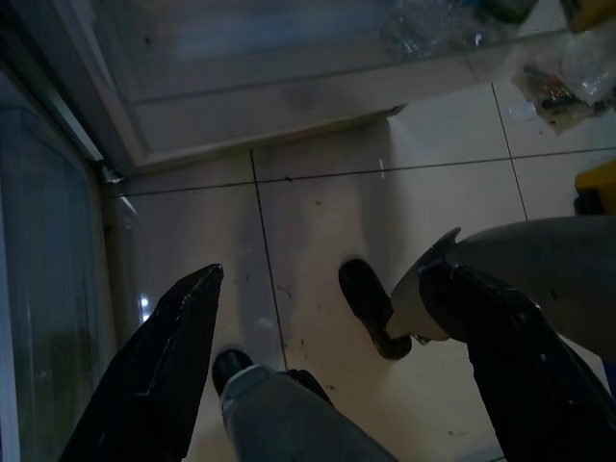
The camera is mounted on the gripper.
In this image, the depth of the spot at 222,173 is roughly 65.1 centimeters.
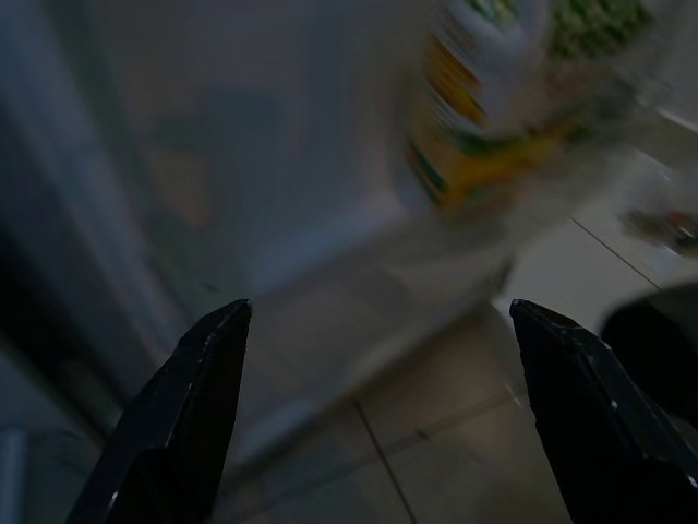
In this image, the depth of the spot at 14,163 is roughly 16.5 centimeters.
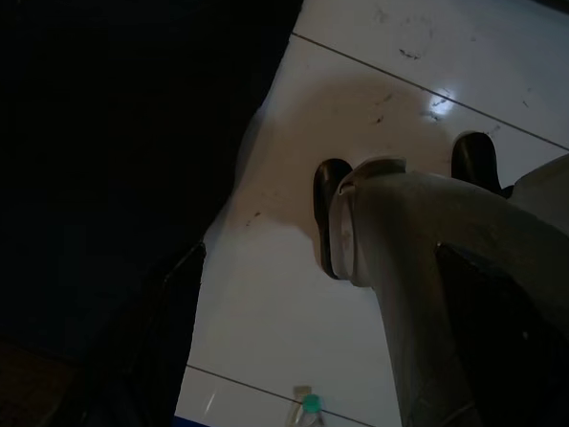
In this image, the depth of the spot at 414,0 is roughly 57.3 centimeters.
